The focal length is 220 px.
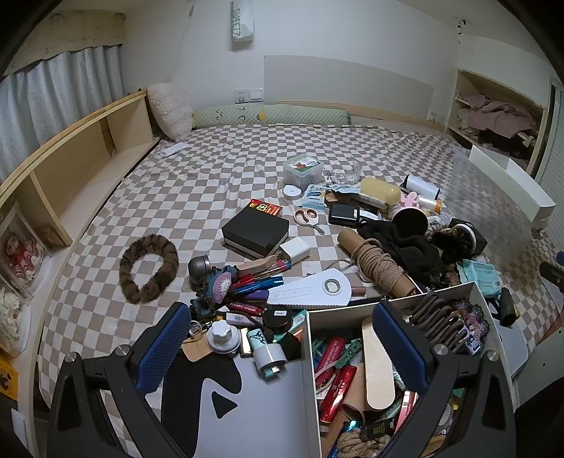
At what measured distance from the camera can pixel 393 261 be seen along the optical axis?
34.8 cm

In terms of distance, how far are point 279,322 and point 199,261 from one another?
0.546 ft

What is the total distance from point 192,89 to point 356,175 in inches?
39.17

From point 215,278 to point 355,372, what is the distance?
0.249 metres

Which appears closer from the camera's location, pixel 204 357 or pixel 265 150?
pixel 204 357

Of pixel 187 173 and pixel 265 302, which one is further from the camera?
pixel 187 173

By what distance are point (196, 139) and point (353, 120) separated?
850mm

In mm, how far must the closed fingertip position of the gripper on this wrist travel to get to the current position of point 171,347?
71

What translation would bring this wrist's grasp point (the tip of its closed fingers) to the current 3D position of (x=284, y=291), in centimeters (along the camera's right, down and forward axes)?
(0.8, 5.0, 22.6)

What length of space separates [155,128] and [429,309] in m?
1.208

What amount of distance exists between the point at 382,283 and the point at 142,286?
1.450 ft

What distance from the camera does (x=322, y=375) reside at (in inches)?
8.19

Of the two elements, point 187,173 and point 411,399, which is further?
point 187,173

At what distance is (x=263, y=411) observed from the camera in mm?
218

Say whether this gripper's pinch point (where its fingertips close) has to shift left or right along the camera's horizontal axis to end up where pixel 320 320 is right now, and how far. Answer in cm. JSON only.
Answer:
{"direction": "right", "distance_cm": 4.8}

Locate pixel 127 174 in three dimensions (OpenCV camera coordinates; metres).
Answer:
(-0.566, -0.246, 0.631)

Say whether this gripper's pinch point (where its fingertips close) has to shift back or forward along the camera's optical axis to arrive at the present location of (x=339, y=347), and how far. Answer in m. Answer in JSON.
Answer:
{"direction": "forward", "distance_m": 0.108}

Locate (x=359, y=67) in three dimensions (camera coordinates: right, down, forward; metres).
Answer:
(0.452, -0.982, 0.868)

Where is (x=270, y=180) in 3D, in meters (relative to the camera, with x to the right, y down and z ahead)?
(-0.026, -0.179, 0.621)

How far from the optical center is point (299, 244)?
0.420 meters

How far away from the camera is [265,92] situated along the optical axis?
98.4 centimetres

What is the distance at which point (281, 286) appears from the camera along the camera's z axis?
1.192ft

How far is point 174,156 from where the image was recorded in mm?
725

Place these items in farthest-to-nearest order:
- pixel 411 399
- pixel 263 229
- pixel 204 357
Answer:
pixel 263 229
pixel 204 357
pixel 411 399

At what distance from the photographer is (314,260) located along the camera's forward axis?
41.7cm

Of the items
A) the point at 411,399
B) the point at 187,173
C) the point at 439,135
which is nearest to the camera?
the point at 411,399

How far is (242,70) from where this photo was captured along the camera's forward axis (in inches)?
34.36
